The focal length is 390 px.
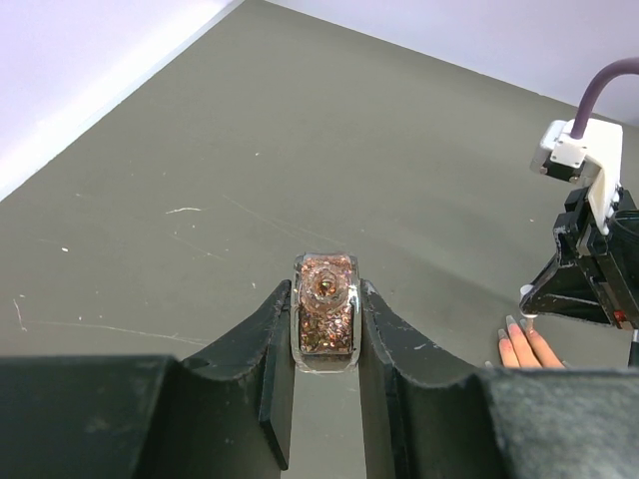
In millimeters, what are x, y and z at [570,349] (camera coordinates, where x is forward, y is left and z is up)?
(393, -250, -112)

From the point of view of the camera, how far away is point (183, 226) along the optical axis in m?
0.46

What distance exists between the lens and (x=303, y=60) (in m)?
0.62

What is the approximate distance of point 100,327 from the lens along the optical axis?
0.39m

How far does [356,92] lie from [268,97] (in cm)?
13.2

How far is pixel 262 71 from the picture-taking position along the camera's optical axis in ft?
1.97

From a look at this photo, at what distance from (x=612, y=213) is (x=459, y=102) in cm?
35.3

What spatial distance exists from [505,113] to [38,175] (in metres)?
0.64

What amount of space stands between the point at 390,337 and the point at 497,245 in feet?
1.33

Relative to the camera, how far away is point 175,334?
391 millimetres

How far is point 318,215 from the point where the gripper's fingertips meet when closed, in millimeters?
323

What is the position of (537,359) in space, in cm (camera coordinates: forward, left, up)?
(37.8, -20.8, -11.7)

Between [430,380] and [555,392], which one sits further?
[430,380]

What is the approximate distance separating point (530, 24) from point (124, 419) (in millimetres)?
681

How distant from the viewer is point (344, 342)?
0.12 meters

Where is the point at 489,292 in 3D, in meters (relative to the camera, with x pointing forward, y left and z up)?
(0.422, -0.179, -0.057)

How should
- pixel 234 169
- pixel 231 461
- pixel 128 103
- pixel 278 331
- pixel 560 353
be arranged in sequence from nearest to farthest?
pixel 231 461 → pixel 278 331 → pixel 560 353 → pixel 234 169 → pixel 128 103

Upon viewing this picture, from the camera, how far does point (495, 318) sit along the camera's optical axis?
1.337ft

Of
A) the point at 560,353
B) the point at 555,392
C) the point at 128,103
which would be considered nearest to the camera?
the point at 555,392

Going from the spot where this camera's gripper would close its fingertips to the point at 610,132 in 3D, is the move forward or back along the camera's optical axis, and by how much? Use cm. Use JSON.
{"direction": "forward", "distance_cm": 11.4}

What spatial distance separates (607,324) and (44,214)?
23.33 inches

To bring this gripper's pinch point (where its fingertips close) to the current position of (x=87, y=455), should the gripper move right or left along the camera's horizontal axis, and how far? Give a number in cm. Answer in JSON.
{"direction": "left", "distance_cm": 1.9}

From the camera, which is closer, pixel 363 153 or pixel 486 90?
pixel 363 153

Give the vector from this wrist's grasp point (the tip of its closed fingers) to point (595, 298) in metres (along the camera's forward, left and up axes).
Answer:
(0.161, -0.217, -0.028)

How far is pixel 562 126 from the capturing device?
0.905 ft

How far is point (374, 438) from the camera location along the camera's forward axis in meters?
0.08

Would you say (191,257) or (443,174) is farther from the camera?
(443,174)
